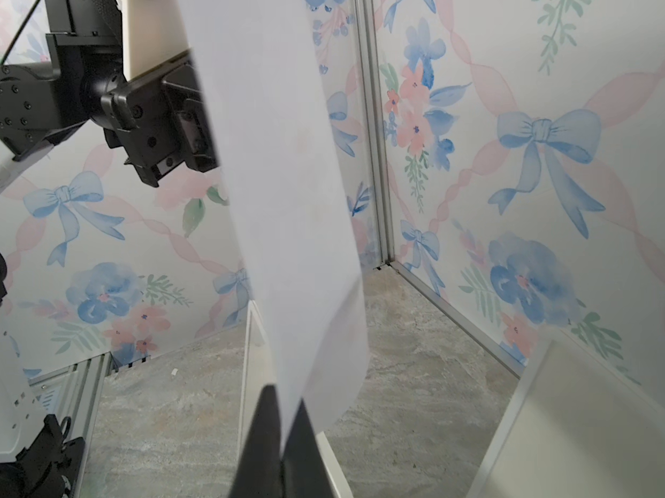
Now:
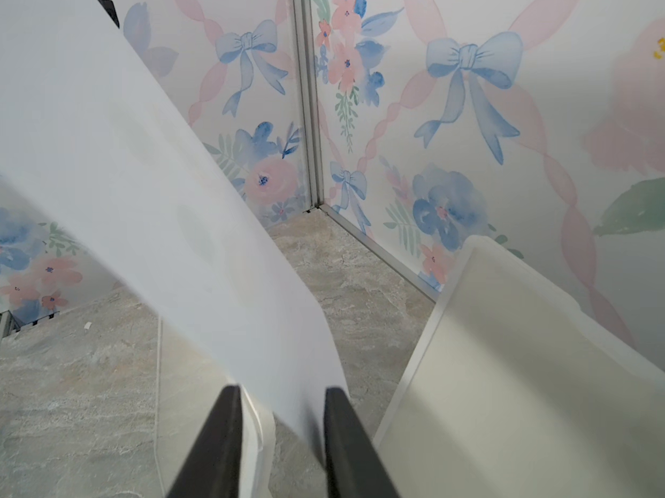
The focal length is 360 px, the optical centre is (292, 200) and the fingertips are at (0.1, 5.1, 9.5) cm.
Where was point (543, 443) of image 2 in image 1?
out of view
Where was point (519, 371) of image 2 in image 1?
[609, 479]
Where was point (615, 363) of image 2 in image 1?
out of view
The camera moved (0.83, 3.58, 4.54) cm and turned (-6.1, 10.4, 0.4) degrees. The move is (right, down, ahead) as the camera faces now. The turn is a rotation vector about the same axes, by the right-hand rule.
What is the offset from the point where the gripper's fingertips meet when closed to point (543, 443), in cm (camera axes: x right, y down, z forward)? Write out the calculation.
Match in image 1: out of view, so can't triangulate
Depth by eye ≈ 25.0 cm
Right of the camera ≈ 17.5 cm
Down from the camera ≈ 15.8 cm
From the fingertips = (right, down, depth) − fingertips = (17.5, 15.8, 25.0) − (0.1, 5.1, 9.5) = (17.4, 10.7, 15.5) cm
Between the fingers? no
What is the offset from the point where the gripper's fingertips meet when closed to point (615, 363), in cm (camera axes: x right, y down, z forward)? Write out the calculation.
Match in image 1: out of view, so can't triangulate
Depth by eye ≈ 21.3 cm
Right of the camera ≈ 19.2 cm
Down from the camera ≈ 9.0 cm
From the fingertips = (right, down, depth) − fingertips = (19.2, 9.0, 21.3) − (0.1, 5.1, 9.5) = (19.1, 3.9, 11.8) cm
Between the fingers? no
